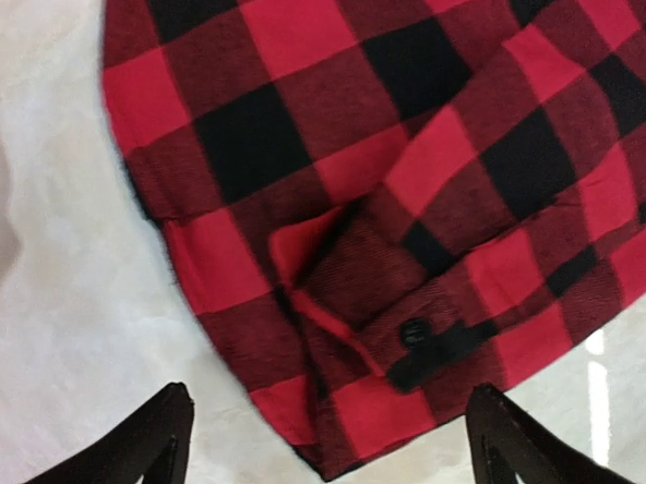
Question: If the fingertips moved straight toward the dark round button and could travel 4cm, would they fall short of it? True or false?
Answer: true

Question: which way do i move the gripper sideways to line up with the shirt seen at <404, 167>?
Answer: right

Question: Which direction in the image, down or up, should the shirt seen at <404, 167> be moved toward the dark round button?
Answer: down

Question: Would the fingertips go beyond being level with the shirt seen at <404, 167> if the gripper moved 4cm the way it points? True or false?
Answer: false

